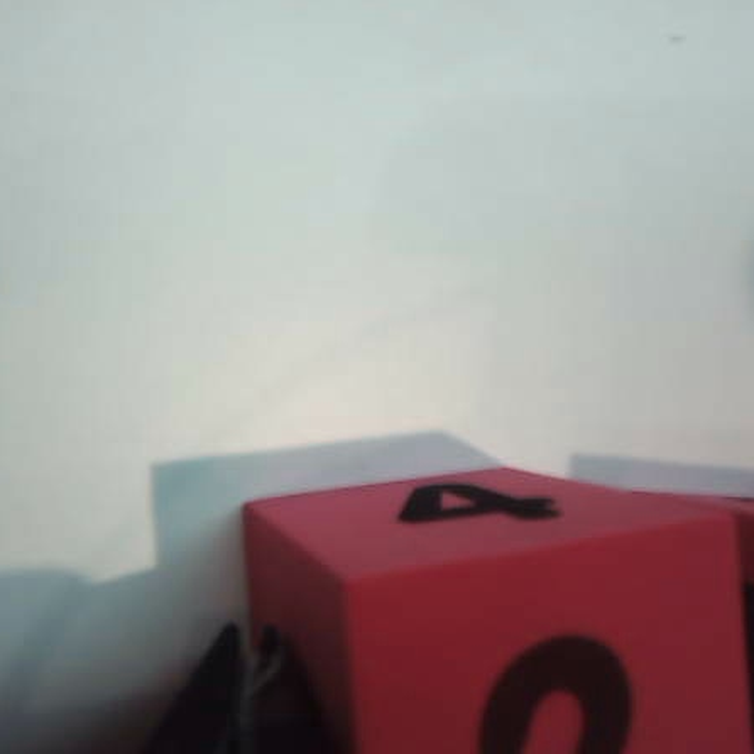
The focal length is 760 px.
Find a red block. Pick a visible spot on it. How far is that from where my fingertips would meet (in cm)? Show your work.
Where the fingertips would meet: pixel (247, 658), depth ≈ 9.5 cm
Red block: pixel (497, 611), depth ≈ 8.5 cm
Forward = object depth - fingertip depth = 8.5 - 9.5 = -1.0 cm
Right of the fingertips ≈ 2.9 cm
Down from the fingertips ≈ -0.9 cm
Distance = sqrt(forward^2 + right^2 + down^2) = sqrt((-1.0)^2 + 2.9^2 + (-0.9)^2) = 3.2 cm
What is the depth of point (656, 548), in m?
0.092
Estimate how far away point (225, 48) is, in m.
0.130
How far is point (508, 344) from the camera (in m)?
0.144
